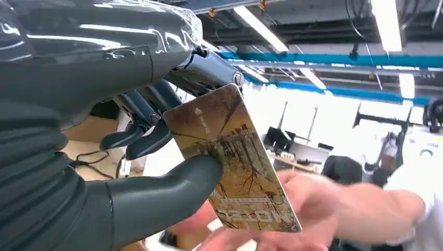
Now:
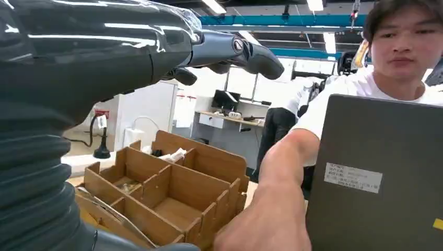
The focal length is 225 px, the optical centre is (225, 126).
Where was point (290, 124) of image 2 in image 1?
[356, 177]
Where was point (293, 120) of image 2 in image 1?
[359, 172]
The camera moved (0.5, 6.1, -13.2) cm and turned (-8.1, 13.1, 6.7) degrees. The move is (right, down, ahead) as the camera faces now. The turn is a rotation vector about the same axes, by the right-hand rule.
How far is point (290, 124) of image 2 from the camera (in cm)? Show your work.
Match in image 1: (356, 177)
Lens distortion: small
With the camera's turn undone = (356, 177) rotated by (8.1, -13.1, -6.7) degrees = (295, 130)
Shift in y = 130 − 124 = 6 px, too small to triangulate
Depth by eye ≈ 215.3 cm
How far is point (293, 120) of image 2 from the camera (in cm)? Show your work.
Match in image 1: (359, 172)
Lens distortion: small
With the camera's turn undone = (359, 172) rotated by (8.1, -13.1, -6.7) degrees = (298, 125)
Shift in x = 298 − 293 = 5 px, too small to triangulate
Depth by eye ≈ 212.3 cm
